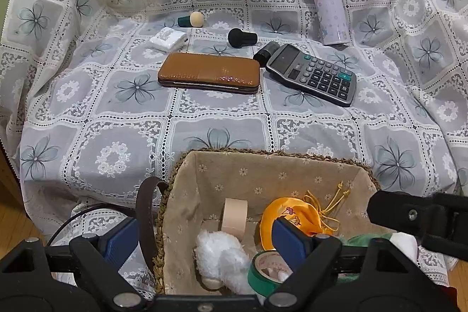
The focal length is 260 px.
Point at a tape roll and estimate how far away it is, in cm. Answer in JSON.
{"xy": [234, 219], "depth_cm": 27.1}
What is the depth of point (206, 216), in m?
0.302
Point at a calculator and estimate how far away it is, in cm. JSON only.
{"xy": [301, 71], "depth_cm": 38.9}
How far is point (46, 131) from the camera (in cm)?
33.3
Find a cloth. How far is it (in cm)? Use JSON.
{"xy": [86, 122], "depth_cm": 33.8}
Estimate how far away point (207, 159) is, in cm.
28.5
